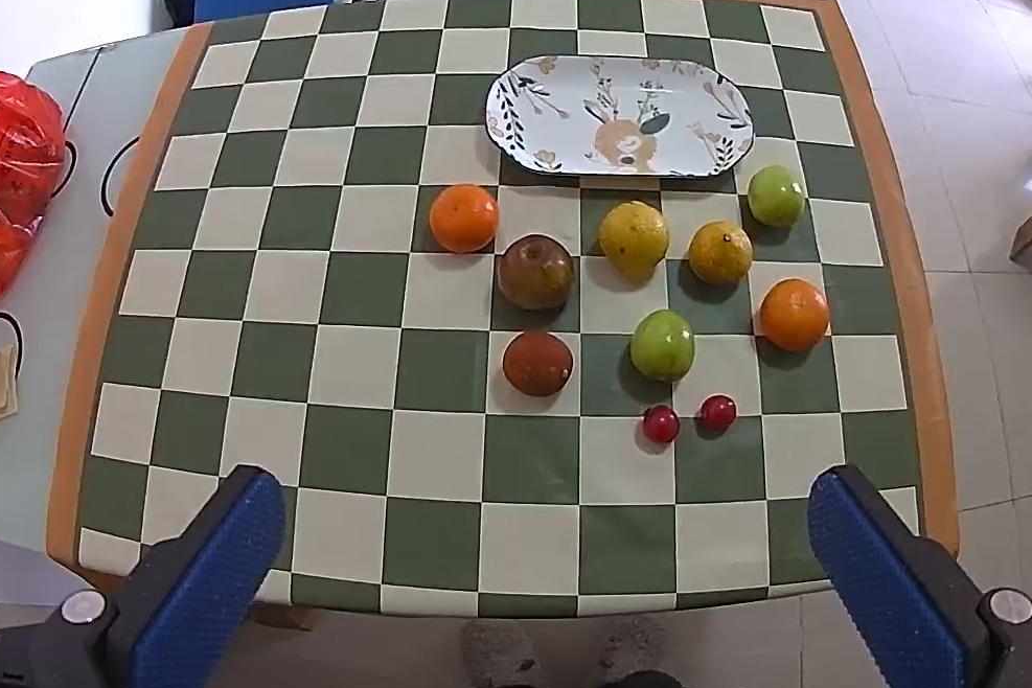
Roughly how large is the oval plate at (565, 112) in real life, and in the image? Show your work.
Physical size ~ 27.3 cm
Edge pixels: (486, 112), (750, 120)
Size in the image = sqrt((750 - 486)**2 + (120 - 112)**2) = 264 px
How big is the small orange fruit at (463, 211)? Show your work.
Physical size ~ 6.0 cm
Edge pixels: (463, 184), (463, 252)
Size in the image = 252 - 184 = 68 px
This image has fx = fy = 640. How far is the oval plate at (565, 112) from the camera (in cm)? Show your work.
Distance = focal length * physical size / size in the image = 640 * 27.3 / 264 = 66.2 cm
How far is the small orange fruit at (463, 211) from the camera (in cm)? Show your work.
Distance = focal length * physical size / size in the image = 640 * 6.0 / 68 = 56.5 cm
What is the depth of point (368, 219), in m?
0.601
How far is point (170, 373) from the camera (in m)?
0.533
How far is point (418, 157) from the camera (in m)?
0.631
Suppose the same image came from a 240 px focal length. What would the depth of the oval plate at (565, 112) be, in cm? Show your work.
Distance = focal length * physical size / size in the image = 240 * 27.3 / 264 = 24.8 cm
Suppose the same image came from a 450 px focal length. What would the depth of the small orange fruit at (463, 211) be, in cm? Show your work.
Distance = focal length * physical size / size in the image = 450 * 6.0 / 68 = 39.7 cm
